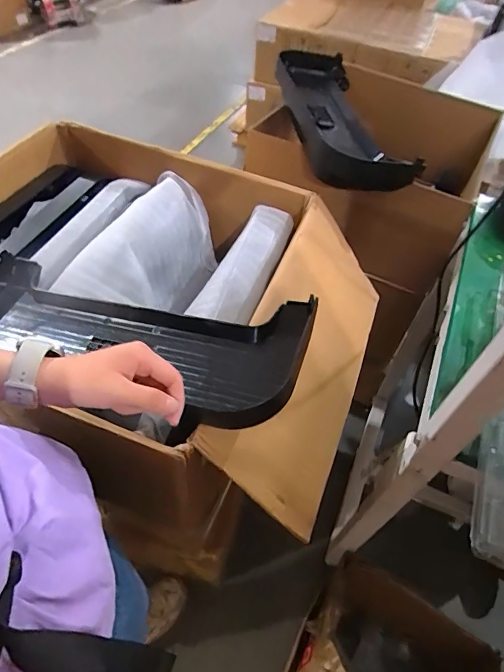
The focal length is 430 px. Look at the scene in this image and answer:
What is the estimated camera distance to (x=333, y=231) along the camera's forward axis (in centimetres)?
77.1

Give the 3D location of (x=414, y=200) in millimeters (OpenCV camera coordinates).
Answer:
(332, -277, 885)

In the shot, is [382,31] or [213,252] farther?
[382,31]

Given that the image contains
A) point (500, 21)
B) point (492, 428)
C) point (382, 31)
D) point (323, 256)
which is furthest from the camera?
point (382, 31)

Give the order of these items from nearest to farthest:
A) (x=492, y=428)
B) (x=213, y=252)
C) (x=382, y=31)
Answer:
1. (x=492, y=428)
2. (x=213, y=252)
3. (x=382, y=31)

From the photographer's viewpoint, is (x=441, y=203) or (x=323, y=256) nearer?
(x=323, y=256)

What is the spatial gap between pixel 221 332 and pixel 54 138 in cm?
62.9

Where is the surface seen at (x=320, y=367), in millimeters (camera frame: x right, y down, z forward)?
(103, 48, 648)

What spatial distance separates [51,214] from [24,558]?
0.68 m

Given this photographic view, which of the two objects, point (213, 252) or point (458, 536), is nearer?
point (213, 252)

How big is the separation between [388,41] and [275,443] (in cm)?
187.7

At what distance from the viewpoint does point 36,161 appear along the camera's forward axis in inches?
34.83

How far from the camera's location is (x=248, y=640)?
3.479 feet

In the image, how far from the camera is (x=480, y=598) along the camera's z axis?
1.16 metres

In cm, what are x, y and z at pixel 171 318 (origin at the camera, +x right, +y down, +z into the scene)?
(-10.8, -2.3, 57.6)

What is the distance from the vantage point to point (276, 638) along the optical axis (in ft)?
3.44

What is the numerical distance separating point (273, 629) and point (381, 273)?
3.048 feet

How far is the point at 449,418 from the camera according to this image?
0.50 m

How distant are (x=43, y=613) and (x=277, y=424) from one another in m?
0.32

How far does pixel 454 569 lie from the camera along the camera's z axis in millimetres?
1206

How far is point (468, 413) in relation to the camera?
486 millimetres

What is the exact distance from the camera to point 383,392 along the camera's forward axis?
4.532 ft

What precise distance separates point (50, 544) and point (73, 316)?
37.4 centimetres
